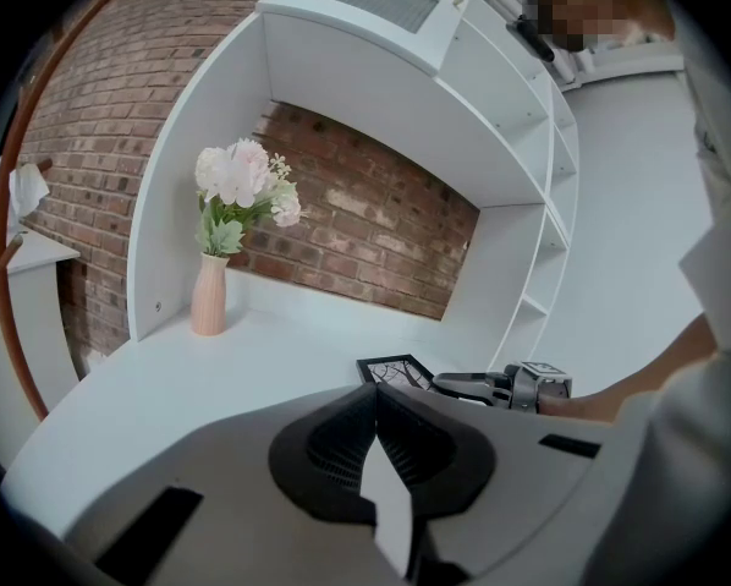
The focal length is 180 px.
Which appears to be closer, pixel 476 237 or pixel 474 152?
pixel 474 152

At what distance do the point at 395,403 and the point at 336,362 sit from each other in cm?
25.9

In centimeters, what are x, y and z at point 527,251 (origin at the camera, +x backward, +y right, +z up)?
(-36.3, 40.0, 10.2)

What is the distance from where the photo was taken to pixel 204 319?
0.24 metres

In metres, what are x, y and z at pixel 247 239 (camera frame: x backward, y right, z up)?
(-0.422, -0.304, 0.137)

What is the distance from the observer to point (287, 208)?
20.5cm

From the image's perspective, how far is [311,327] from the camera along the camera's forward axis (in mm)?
428

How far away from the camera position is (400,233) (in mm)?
551

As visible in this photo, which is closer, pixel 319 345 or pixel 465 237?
pixel 319 345

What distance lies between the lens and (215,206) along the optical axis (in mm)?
174

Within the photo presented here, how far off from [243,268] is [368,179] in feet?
1.37

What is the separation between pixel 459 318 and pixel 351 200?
1.539 feet

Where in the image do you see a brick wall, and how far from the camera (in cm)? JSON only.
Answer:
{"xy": [371, 234], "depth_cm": 52.3}

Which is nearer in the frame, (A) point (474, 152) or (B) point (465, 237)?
(A) point (474, 152)

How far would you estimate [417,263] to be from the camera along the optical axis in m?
0.60

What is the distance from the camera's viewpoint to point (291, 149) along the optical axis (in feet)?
1.28

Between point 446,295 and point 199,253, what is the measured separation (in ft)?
2.42

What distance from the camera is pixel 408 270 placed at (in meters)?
0.60
